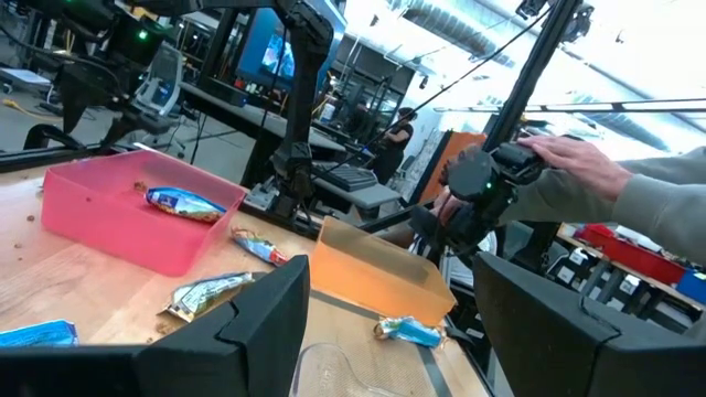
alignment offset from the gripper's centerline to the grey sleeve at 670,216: Right by 12.9 in / down by 3.5 in
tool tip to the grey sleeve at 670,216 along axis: 10.2 in
